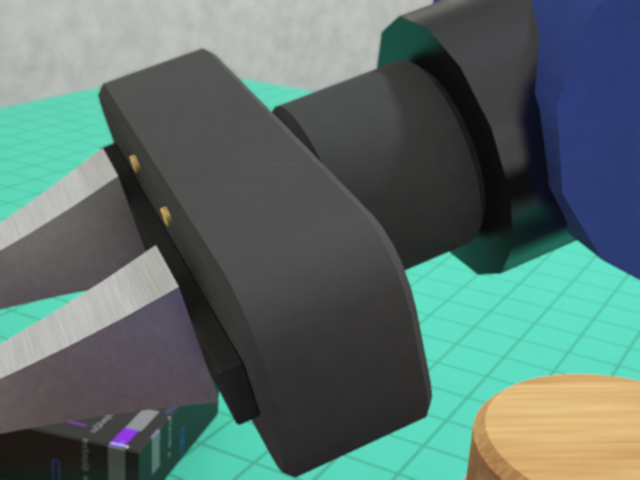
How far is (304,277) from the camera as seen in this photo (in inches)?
8.46

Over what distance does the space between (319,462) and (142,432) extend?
0.195m

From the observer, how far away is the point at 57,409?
24.6 cm

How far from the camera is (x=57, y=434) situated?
0.408 m

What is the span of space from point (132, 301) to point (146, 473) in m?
0.189

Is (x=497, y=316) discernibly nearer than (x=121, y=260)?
No

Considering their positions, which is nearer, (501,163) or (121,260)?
(501,163)

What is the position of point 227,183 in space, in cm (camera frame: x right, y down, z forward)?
(-2.2, -1.4, 24.8)

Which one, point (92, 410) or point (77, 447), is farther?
point (77, 447)

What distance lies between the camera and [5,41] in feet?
8.816

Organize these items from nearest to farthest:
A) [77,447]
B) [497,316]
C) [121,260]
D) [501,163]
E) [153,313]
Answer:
[153,313], [501,163], [121,260], [77,447], [497,316]

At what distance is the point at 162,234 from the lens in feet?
0.908

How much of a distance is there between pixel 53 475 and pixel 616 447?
288mm

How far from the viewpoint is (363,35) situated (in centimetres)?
377.5

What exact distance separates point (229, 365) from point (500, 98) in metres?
0.100

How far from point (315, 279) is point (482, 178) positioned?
8.1cm

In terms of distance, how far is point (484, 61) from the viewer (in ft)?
0.869

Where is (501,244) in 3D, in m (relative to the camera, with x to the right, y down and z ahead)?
(0.050, 0.001, 0.283)

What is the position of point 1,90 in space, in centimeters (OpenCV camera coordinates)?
(-84.6, -39.7, 271.8)

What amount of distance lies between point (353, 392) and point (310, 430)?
0.013 m

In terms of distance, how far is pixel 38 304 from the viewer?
1.941ft

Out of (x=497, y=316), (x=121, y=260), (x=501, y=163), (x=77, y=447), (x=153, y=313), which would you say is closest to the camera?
(x=153, y=313)

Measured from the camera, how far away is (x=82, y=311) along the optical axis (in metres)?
0.246
